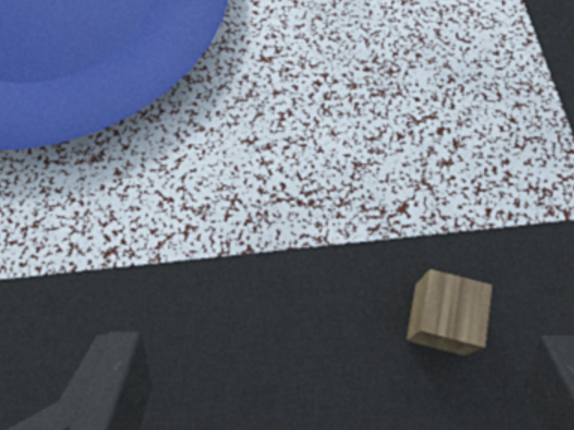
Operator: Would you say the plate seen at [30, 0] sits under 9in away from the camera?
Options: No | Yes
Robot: No
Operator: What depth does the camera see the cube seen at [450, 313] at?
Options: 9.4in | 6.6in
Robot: 9.4in
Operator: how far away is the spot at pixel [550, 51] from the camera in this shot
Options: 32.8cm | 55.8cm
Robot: 32.8cm
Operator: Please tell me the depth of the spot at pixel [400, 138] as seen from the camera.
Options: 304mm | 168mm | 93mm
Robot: 304mm
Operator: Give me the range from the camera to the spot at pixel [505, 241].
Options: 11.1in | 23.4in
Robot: 11.1in
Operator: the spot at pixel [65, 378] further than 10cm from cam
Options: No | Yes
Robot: Yes
